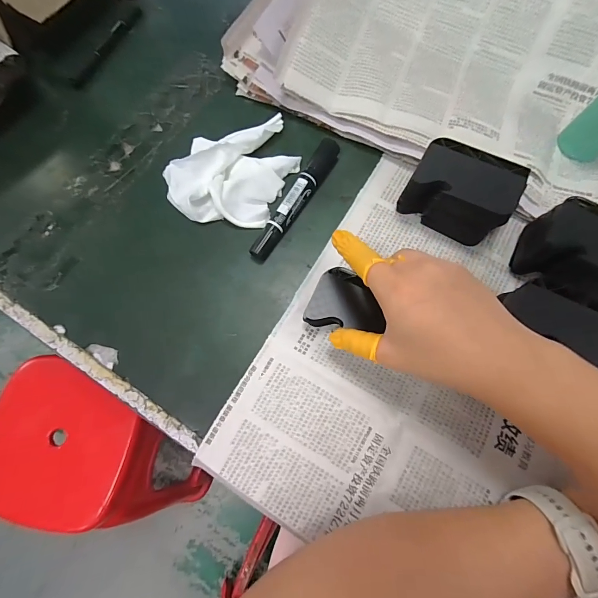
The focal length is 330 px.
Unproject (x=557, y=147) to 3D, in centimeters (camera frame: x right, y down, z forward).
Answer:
(26.4, -15.4, 34.1)

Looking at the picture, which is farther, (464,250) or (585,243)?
(464,250)

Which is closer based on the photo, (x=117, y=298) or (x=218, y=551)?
(x=117, y=298)

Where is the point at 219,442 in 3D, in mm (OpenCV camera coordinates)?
(-64, 116, 267)

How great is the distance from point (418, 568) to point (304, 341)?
167 millimetres

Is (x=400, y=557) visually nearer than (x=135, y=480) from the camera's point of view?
Yes

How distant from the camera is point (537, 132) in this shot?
0.339 meters

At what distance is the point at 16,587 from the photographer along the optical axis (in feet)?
2.707

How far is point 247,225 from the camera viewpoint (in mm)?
318

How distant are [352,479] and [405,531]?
0.191 feet

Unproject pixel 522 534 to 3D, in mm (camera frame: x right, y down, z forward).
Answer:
(135, 142, 203)

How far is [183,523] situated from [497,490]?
35.98 inches

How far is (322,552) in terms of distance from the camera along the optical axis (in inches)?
7.80

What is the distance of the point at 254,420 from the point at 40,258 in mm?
253

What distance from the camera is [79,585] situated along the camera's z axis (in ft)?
2.827

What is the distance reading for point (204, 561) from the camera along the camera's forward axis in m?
0.872

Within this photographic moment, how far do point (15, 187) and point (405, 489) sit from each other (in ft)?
1.527

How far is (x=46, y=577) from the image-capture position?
33.26 inches

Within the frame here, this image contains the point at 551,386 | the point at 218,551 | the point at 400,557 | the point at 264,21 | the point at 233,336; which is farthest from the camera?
the point at 218,551

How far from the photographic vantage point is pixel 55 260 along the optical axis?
12.32 inches

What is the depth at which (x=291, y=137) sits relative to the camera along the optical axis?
354 mm

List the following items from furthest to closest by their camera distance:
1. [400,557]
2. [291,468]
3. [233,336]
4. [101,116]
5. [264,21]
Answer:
[101,116], [264,21], [233,336], [291,468], [400,557]

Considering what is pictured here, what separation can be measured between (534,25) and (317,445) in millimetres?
463
